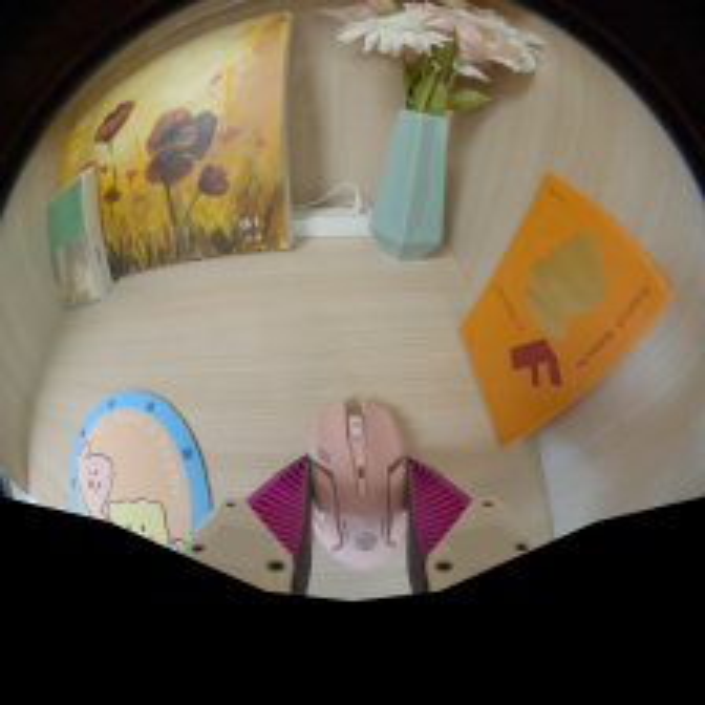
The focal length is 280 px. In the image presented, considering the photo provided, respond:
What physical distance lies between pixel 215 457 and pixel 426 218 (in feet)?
1.066

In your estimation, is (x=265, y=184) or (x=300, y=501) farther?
(x=265, y=184)

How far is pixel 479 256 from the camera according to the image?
0.984 feet

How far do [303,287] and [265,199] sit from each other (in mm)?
127

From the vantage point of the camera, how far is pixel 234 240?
32.5 cm

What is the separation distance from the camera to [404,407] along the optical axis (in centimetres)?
22.7

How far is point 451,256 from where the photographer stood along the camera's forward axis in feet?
1.196

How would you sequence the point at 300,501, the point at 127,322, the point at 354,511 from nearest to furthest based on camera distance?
the point at 300,501
the point at 354,511
the point at 127,322

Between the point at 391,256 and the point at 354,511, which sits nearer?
the point at 354,511

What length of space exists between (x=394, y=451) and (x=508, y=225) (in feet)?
0.822

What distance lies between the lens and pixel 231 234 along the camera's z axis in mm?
318

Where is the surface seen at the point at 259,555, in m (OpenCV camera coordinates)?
(-0.030, 0.065, 0.065)

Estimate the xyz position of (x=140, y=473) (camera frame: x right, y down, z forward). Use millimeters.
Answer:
(-189, 108, 167)

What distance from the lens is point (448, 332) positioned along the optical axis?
28.0 cm

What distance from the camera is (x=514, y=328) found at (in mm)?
190

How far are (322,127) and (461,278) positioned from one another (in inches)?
11.72

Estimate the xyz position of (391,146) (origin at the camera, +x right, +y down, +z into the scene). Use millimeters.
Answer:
(43, -226, 238)

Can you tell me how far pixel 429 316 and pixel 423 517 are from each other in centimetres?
23.3

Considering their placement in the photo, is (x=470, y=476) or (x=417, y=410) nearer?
(x=470, y=476)

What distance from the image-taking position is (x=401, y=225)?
11.45 inches

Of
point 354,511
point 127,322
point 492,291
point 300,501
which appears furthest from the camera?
point 127,322

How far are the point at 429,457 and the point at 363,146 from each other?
41.2 cm

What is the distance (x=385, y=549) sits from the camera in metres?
0.127
